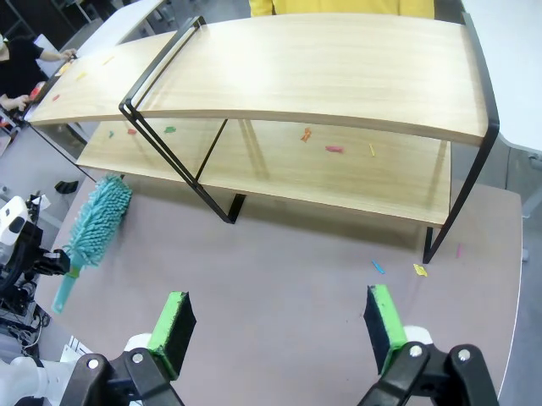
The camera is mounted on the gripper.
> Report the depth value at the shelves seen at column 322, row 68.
About 30.1 centimetres from the camera.
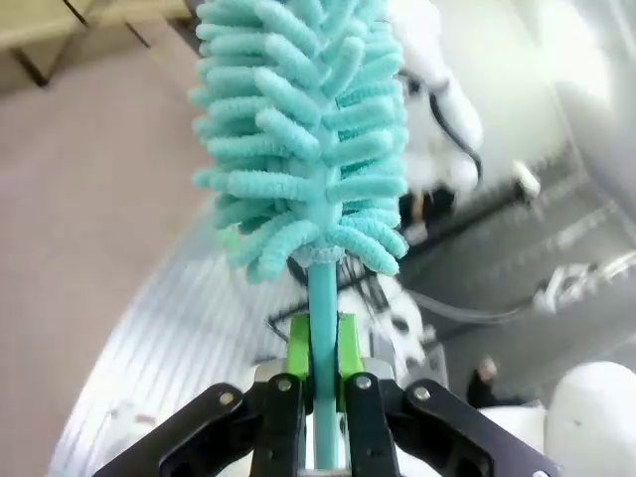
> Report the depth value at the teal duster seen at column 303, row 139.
About 9.9 centimetres from the camera.
